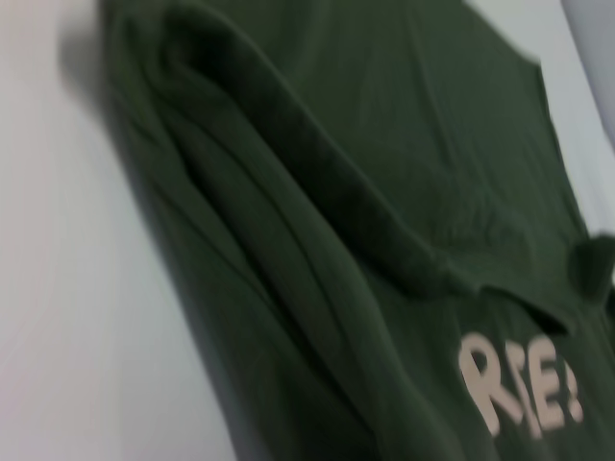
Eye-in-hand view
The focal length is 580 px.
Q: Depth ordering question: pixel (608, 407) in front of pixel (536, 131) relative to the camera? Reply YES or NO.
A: YES.
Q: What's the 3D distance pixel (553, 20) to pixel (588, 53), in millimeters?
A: 108
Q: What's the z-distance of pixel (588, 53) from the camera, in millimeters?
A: 902
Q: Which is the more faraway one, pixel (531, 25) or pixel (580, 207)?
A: pixel (531, 25)
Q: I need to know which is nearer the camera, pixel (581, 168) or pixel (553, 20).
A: pixel (581, 168)
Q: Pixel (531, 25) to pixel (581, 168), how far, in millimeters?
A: 192
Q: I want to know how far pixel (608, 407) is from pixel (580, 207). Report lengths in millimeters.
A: 230
